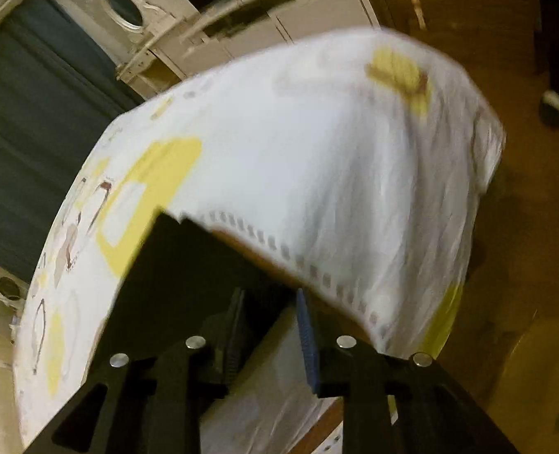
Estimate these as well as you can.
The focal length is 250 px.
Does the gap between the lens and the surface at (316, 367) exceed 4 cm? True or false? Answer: true
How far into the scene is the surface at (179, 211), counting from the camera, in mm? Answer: I'd say 240 mm.
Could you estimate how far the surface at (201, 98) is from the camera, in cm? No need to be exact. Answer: Roughly 39 cm from the viewpoint.
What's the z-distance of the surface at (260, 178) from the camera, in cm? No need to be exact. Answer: Close to 20 cm.
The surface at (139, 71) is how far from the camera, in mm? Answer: Approximately 1837 mm.
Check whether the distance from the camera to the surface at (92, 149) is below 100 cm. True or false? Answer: false
